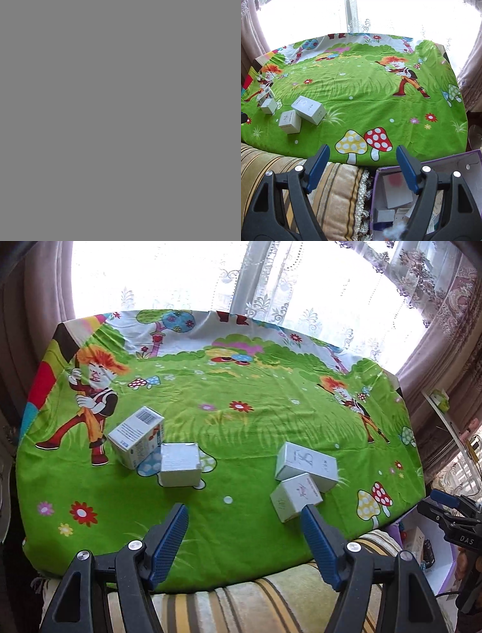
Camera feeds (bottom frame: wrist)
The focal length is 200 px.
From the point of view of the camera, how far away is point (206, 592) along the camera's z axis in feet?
0.488

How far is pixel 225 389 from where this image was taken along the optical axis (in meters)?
0.368

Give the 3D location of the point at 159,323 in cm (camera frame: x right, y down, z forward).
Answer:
(-22.0, -31.4, 44.2)

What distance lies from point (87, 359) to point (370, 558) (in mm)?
446

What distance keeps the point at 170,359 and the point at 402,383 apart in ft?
3.658

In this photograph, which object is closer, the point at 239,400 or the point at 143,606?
the point at 143,606

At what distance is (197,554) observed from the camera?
0.176 m

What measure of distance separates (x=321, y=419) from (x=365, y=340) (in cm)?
67.5

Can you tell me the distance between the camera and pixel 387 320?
0.614 m

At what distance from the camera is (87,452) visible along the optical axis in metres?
0.211

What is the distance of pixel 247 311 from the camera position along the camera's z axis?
1.927 feet

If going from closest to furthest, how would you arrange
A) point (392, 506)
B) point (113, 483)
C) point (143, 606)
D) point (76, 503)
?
1. point (143, 606)
2. point (76, 503)
3. point (113, 483)
4. point (392, 506)

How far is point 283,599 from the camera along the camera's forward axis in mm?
130

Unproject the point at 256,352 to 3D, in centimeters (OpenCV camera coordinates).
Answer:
(4.1, -23.6, 51.6)

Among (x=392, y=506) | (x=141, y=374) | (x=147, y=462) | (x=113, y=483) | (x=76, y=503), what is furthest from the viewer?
(x=141, y=374)

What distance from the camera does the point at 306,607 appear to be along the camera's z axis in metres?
0.118

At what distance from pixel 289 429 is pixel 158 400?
0.749ft

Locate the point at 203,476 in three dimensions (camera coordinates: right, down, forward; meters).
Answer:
(-0.046, 0.048, 0.238)

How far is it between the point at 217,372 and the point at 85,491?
33.4 cm

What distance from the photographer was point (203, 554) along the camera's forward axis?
0.178 m

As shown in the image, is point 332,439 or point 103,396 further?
point 332,439

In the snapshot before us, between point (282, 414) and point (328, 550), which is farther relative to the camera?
point (282, 414)

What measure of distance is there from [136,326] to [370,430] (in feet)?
2.169
